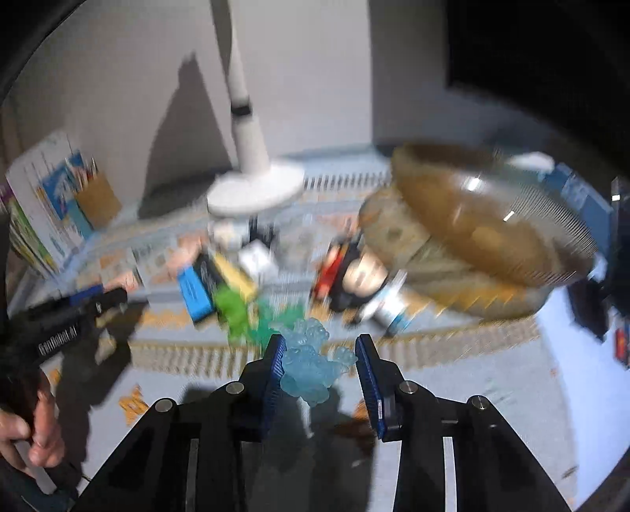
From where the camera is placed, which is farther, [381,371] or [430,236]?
[430,236]

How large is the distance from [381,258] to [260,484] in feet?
0.72

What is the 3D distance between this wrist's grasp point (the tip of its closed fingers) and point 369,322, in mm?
71

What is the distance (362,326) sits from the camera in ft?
0.61

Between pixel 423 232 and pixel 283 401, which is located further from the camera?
pixel 423 232

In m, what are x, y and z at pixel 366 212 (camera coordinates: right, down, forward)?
(0.060, -0.081, 0.286)

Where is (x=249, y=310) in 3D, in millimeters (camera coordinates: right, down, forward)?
(-59, 27, 204)

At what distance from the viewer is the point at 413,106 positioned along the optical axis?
32.4 centimetres

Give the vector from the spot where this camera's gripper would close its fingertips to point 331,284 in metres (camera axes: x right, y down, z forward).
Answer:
(0.010, -0.032, 0.065)

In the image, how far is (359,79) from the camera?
0.972 ft

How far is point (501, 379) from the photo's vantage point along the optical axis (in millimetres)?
137

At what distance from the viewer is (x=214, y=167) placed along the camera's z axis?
418 mm

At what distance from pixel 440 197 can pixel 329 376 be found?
28.4cm

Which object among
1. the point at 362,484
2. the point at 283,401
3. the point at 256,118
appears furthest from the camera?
the point at 256,118

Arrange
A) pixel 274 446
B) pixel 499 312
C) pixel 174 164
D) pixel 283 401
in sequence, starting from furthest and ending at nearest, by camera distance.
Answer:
pixel 174 164 → pixel 499 312 → pixel 283 401 → pixel 274 446

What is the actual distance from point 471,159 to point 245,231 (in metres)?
0.34

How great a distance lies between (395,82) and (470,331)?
0.39 meters

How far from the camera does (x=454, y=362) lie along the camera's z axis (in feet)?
0.51

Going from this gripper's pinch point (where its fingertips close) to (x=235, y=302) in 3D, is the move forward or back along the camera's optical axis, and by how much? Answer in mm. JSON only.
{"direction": "forward", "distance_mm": 45}

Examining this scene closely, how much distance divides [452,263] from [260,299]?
0.19 metres

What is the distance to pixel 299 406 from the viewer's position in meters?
0.15

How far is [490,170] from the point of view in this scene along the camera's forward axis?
0.903 feet

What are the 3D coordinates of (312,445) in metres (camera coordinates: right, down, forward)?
(-0.003, 0.107, 0.130)

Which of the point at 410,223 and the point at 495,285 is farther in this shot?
the point at 410,223

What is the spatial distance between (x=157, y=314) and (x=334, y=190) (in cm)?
27.5

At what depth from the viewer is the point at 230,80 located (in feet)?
0.79

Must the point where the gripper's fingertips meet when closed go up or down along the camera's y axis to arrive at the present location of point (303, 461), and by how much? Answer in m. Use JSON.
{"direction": "down", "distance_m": 0.080}
